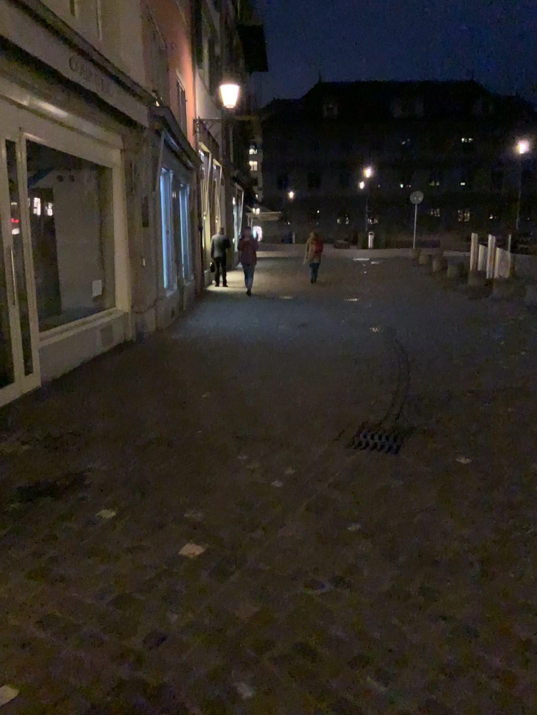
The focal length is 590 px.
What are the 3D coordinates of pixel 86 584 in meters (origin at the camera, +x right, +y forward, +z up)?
(-0.73, 2.39, -0.94)

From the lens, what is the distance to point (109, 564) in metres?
2.54

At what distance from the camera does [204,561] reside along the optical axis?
2568mm

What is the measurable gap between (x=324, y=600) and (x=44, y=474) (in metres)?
2.01

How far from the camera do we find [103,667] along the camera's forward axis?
1898 millimetres

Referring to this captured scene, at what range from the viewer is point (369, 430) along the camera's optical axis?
451cm

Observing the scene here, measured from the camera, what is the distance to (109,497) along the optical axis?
3.23 meters

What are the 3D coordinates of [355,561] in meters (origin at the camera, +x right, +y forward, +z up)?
(0.38, 2.58, -0.92)

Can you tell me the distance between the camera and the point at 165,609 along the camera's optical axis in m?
2.22

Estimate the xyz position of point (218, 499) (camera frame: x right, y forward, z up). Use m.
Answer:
(-0.27, 3.21, -0.81)

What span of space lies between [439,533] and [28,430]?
3.01 metres

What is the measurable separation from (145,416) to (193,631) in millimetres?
2792

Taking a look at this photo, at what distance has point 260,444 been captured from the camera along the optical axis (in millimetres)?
4156

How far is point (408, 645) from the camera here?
202 cm

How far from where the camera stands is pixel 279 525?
2.93 metres

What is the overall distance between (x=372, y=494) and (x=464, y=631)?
125 centimetres

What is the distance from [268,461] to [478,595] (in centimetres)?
174
